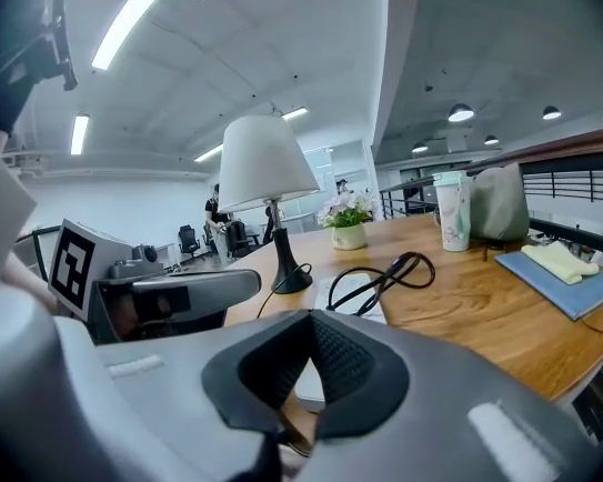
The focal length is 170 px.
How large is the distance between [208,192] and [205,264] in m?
2.839

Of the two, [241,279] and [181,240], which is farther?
[181,240]

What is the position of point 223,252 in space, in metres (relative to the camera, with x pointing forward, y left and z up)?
(2.438, 1.176, -0.186)

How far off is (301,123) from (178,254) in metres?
5.031

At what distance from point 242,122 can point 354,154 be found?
15.165 ft

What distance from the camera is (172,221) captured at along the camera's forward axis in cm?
431.5

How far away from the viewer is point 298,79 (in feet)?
8.281

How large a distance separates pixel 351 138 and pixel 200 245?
539.9cm

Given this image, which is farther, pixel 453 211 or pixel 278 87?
pixel 278 87

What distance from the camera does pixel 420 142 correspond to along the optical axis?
4.214m

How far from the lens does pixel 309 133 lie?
12.614 feet

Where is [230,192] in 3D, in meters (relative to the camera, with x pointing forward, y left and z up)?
(0.261, 0.118, 0.078)

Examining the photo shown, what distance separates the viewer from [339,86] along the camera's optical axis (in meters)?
2.770

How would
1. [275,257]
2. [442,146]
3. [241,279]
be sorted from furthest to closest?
[442,146] → [275,257] → [241,279]

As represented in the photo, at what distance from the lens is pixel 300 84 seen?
8.857 feet

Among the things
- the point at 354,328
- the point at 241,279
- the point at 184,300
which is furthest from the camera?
the point at 241,279

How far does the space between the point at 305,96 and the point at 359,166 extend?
89.39 inches

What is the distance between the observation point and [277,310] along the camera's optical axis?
0.299 meters

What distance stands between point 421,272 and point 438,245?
0.163m

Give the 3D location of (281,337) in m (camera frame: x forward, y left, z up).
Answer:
(0.082, 0.011, -0.050)

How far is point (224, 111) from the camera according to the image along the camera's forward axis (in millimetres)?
3124

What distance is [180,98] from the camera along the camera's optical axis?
2.267 meters
